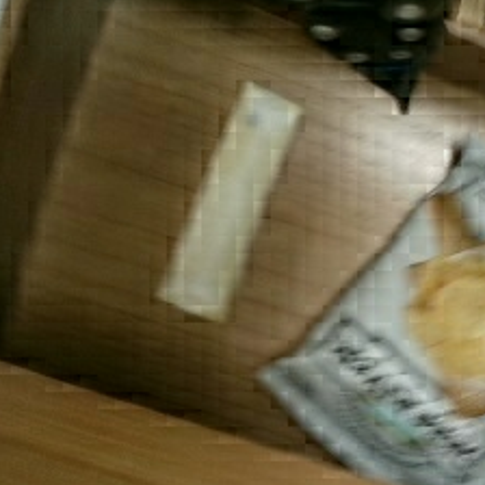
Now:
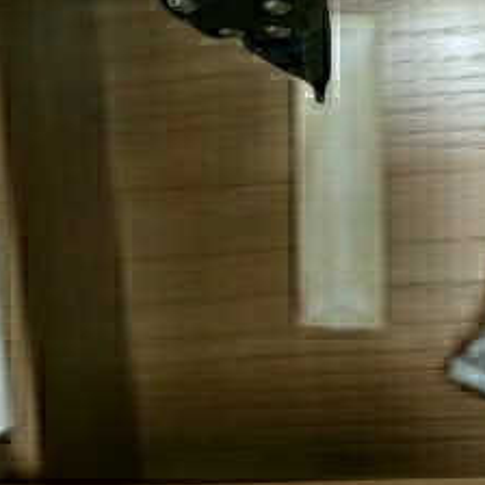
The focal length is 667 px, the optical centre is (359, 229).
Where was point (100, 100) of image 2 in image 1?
[82, 76]
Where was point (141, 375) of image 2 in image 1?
[24, 290]
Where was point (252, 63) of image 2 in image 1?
[206, 96]
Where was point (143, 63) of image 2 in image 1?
[126, 63]
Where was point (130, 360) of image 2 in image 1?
[21, 275]
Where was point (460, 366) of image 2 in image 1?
[267, 371]
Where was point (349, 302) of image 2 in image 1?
[203, 293]
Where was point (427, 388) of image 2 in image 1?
[237, 381]
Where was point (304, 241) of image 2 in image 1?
[188, 238]
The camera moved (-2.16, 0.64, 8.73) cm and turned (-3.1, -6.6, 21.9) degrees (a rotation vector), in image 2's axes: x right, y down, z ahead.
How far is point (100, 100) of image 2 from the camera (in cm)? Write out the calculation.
Match in image 1: (82, 76)
Lens distortion: small
Without the rotation = (82, 76) rotated by (3.1, 6.6, -21.9) degrees = (123, 143)
Parallax in y = 143 - 100 = 43 px
Pixels from centre = 143 - 229 = -86 px
Depth = (focal length * move down - pixels from centre * move ahead) / parallax = (667 * 0.64 - (-86) * 8.73) / 43 = (426.88 - (-750.78)) / 43 = 1177.66 / 43 = 27.4 cm
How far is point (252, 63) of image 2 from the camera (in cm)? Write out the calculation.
Match in image 1: (206, 96)
Lens distortion: small
Without the rotation = (206, 96) rotated by (3.1, 6.6, -21.9) degrees = (238, 114)
Parallax in y = 114 - 63 = 51 px
Pixels from centre = 114 - 229 = -115 px
Depth = (focal length * move down - pixels from centre * move ahead) / parallax = (667 * 0.64 - (-115) * 8.73) / 51 = (426.88 - (-1003.95)) / 51 = 1430.83 / 51 = 28.1 cm
